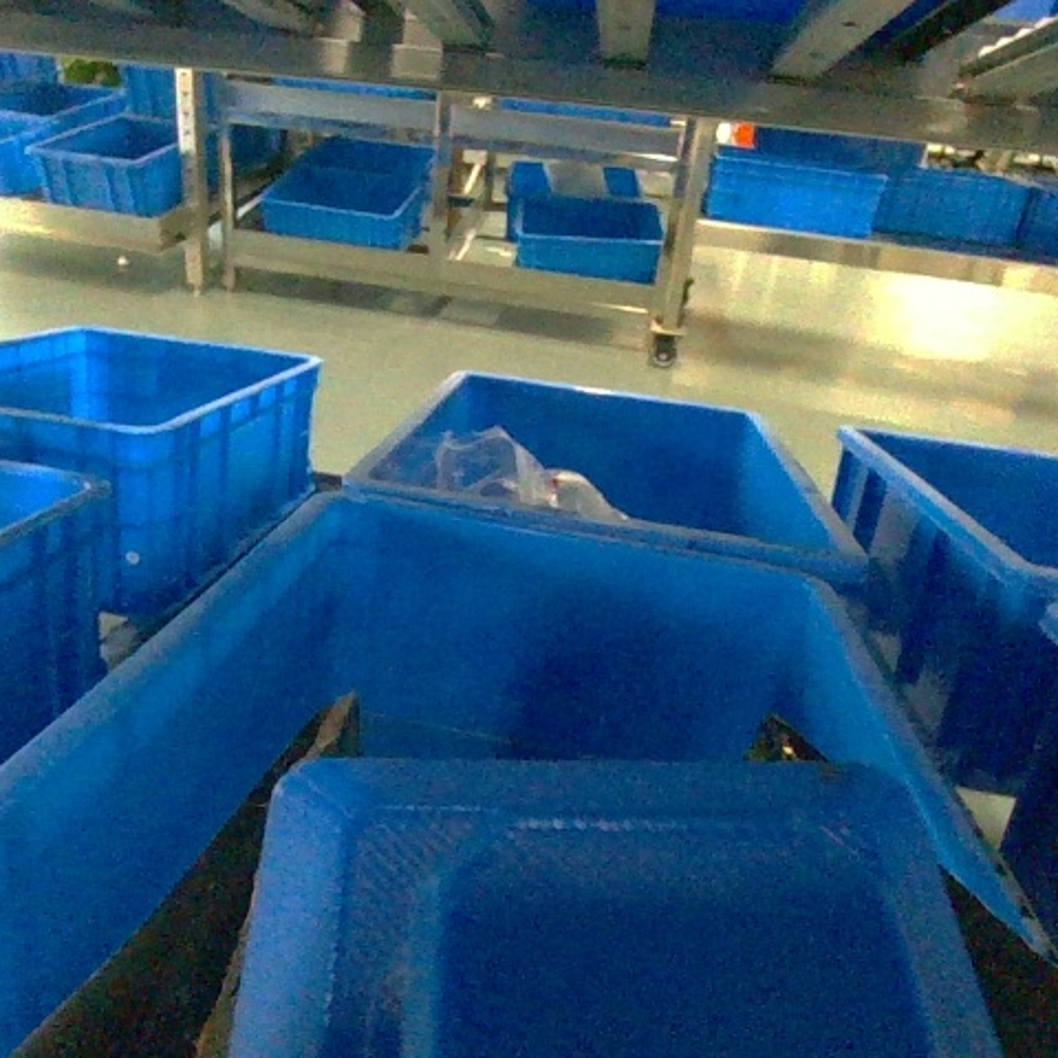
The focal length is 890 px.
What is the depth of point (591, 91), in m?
0.82
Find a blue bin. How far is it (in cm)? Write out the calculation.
Pixel: (624, 882)
Endpoints: (254, 909), (951, 909)
Apparent size = 951 − 254 = 697 px
Real size ≈ 4.9 cm
Distance from the camera = focal length × real size ÷ apparent size = 890 × 4.9 ÷ 697 = 6.3 cm
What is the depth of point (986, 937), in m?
0.06
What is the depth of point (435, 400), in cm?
86.9
